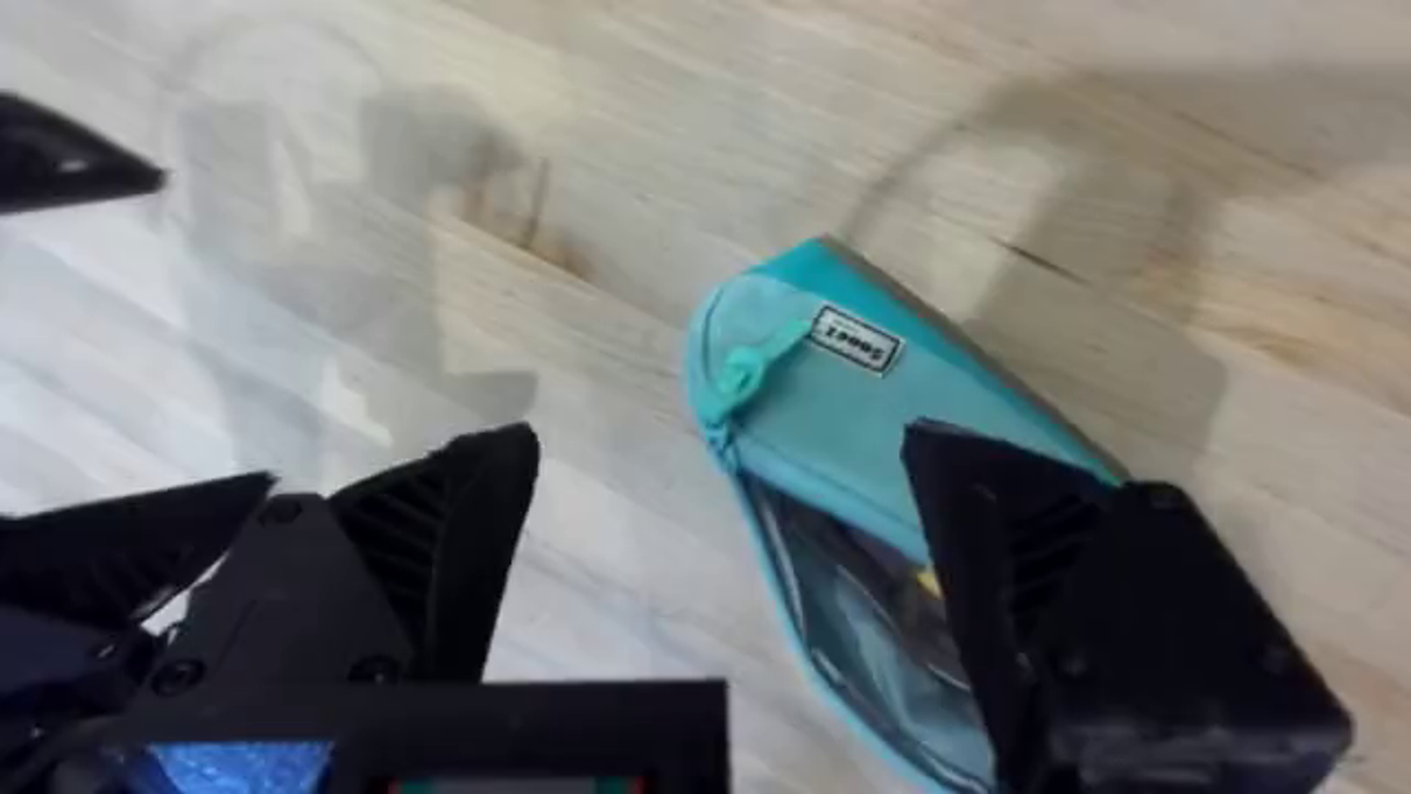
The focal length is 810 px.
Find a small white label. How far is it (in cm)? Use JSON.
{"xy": [841, 334], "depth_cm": 29.6}
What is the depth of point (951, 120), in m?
0.315
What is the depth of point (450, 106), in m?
0.386
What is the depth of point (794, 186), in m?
0.340
